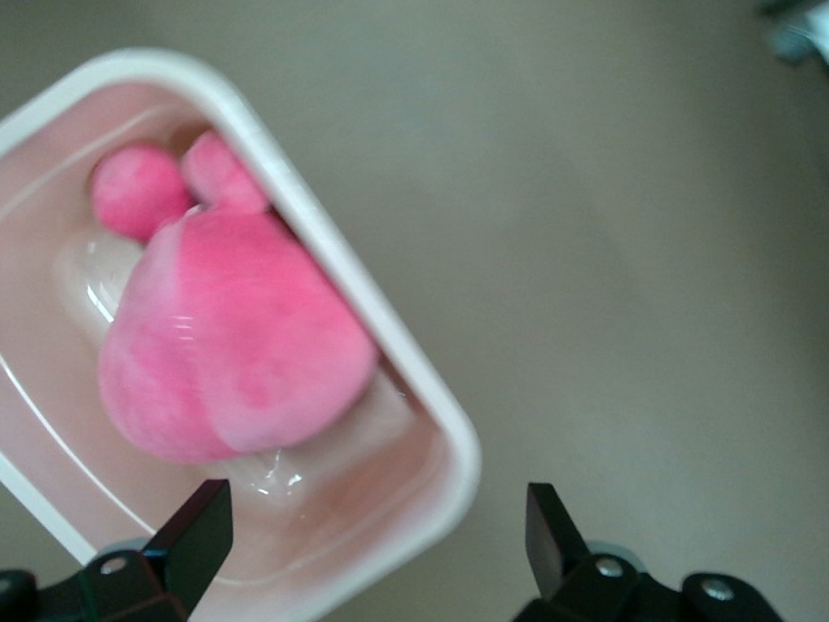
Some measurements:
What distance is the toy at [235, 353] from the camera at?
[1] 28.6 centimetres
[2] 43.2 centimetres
1

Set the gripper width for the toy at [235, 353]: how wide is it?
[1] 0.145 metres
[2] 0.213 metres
1

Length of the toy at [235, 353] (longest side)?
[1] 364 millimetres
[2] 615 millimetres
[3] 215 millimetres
3

